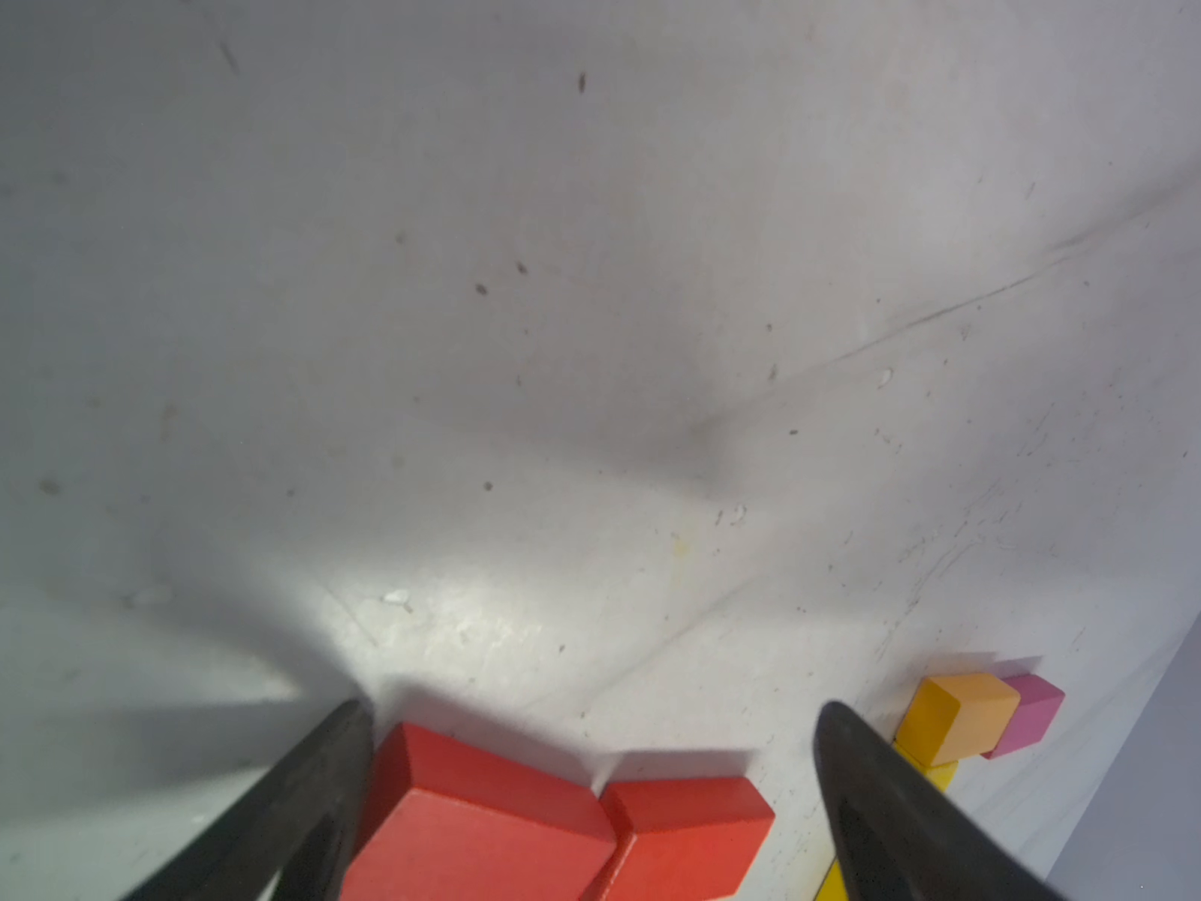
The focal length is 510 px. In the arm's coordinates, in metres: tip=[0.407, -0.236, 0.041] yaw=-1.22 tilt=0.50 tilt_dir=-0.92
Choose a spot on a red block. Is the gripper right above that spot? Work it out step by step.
Red block: pixel (472, 827)
Where the gripper would land: (555, 655)
Error right in the image ≈ -0.024 m
Error up in the image ≈ -0.019 m
Image right, in the arm's axes = (cos(yaw), sin(yaw)) = (cos(-1.22), sin(-1.22)) = (0.344, -0.939)
Image up, in the arm's axes = (-sin(yaw), cos(yaw)) = (0.939, 0.344)
Move = error right · image right + error up · image up = -0.024 · (0.344, -0.939) + (-0.019) · (0.939, 0.344) = (-0.026, 0.016) m
Goal = tip + move = (0.407, -0.236) + (-0.026, 0.016) = (0.381, -0.220) m
Distance to move = √((-0.026)² + 0.016²) = 0.031 m
Lined up (within 0.02 m)? 0.031 ≥ 0.02, so no
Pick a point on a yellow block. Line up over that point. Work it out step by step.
Yellow block: pixel (963, 708)
Where the gripper would land: (555, 655)
Error right in the image ≈ 0.164 m
Error up in the image ≈ -0.077 m
Image right, in the arm's axes = (cos(yaw), sin(yaw)) = (cos(-1.22), sin(-1.22)) = (0.344, -0.939)
Image up, in the arm's axes = (-sin(yaw), cos(yaw)) = (0.939, 0.344)
Move = error right · image right + error up · image up = 0.164 · (0.344, -0.939) + (-0.077) · (0.939, 0.344) = (-0.016, -0.180) m
Goal = tip + move = (0.407, -0.236) + (-0.016, -0.180) = (0.391, -0.416) m
Distance to move = √((-0.016)² + (-0.180)²) = 0.181 m
Lined up to begin with (within 0.02 m)? 0.181 ≥ 0.02, so no
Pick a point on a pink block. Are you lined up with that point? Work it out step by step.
Pink block: pixel (1042, 699)
Where the gripper would land: (555, 655)
Error right in the image ≈ 0.244 m
Error up in the image ≈ -0.108 m
Image right, in the arm's axes = (cos(yaw), sin(yaw)) = (cos(-1.22), sin(-1.22)) = (0.344, -0.939)
Image up, in the arm's axes = (-sin(yaw), cos(yaw)) = (0.939, 0.344)
Move = error right · image right + error up · image up = 0.244 · (0.344, -0.939) + (-0.108) · (0.939, 0.344) = (-0.017, -0.266) m
Goal = tip + move = (0.407, -0.236) + (-0.017, -0.266) = (0.390, -0.502) m
Distance to move = √((-0.017)² + (-0.266)²) = 0.267 m
Lined up (within 0.02 m)? 0.267 ≥ 0.02, so no
